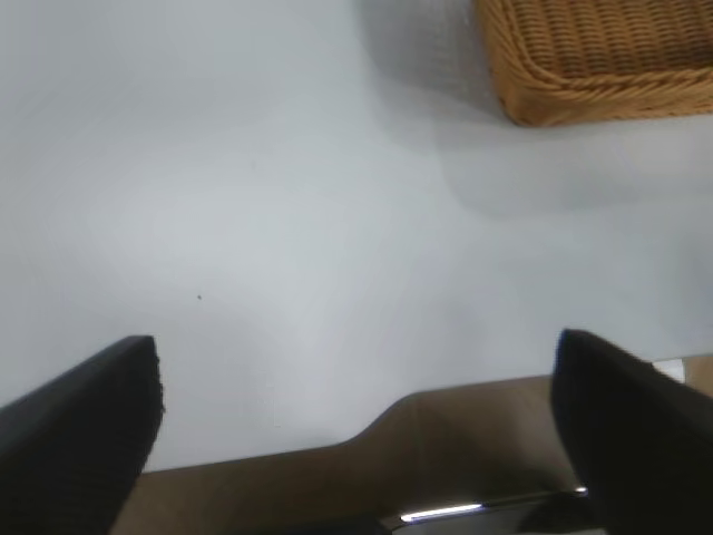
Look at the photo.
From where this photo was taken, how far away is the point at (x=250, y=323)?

360 mm

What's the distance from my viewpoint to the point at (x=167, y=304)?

359 mm

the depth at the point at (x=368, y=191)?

398 mm

